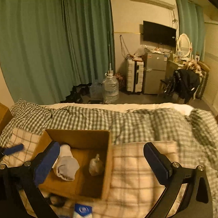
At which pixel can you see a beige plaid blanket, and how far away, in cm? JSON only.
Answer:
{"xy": [135, 167], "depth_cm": 26.3}

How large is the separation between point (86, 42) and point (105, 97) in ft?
3.933

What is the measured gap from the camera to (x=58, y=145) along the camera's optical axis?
9.8 centimetres

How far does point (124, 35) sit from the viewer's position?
1598 mm

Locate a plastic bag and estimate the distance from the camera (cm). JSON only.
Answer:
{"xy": [96, 165], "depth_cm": 24.5}

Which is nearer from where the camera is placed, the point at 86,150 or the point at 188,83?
the point at 86,150

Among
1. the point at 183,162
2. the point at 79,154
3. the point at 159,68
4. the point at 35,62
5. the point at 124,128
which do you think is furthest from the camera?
the point at 159,68

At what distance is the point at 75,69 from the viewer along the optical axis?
6.637 feet

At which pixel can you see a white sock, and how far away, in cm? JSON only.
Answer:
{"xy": [67, 163], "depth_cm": 23.3}

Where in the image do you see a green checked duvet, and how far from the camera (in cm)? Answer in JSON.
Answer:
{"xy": [135, 122], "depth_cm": 40.5}

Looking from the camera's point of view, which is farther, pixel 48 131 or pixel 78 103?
pixel 78 103

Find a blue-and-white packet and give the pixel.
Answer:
(82, 211)

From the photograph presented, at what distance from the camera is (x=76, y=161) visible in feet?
0.881

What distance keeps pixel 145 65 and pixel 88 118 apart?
1.573m

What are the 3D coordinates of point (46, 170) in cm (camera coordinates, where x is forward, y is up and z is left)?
(6.5, -5.3, 5.3)

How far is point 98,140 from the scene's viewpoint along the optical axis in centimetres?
30.3

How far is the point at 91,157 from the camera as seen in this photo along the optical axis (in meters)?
0.318

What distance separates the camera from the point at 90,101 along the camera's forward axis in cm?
181.1

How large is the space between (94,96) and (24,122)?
1491 mm

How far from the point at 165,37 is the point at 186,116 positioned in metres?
1.929

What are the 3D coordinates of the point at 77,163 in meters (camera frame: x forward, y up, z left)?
(0.270, -0.165, 0.091)

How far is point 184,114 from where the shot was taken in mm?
486
